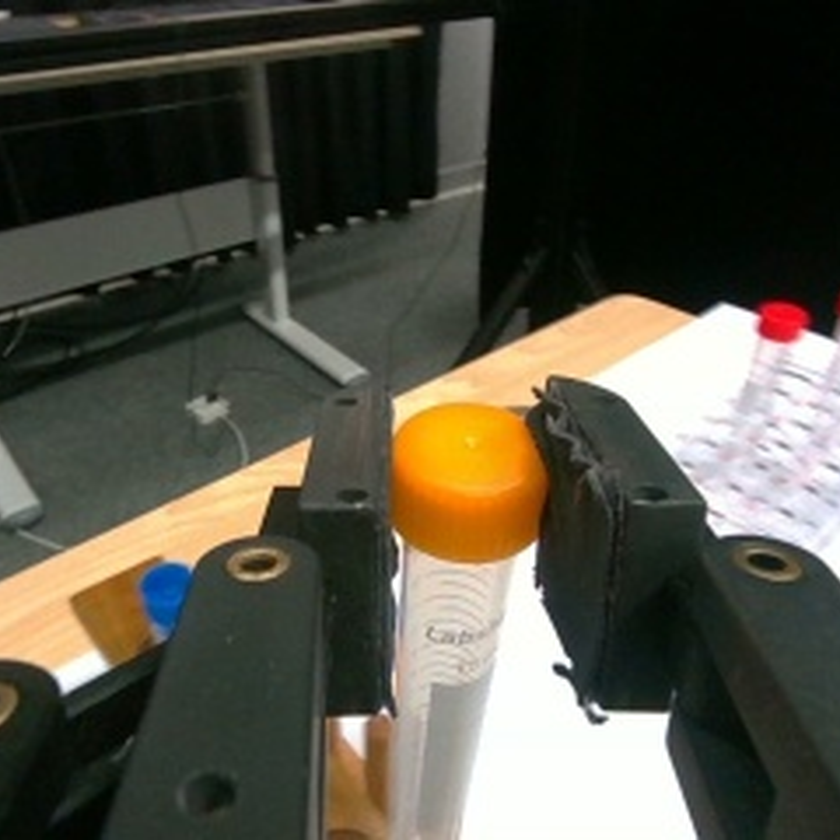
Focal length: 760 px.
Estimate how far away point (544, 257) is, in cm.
159.7
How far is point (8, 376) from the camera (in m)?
1.784
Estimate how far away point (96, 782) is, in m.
0.063
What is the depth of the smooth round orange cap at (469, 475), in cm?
9.2
